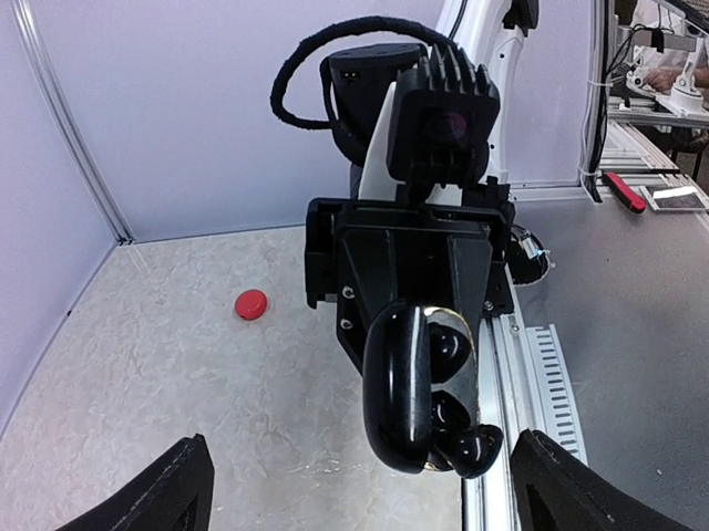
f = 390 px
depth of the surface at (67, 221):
668 millimetres
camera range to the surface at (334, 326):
510 millimetres
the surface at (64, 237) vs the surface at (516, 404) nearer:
the surface at (516, 404)
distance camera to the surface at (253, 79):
598 millimetres
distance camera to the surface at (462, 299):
142 millimetres
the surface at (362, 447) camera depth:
379 millimetres
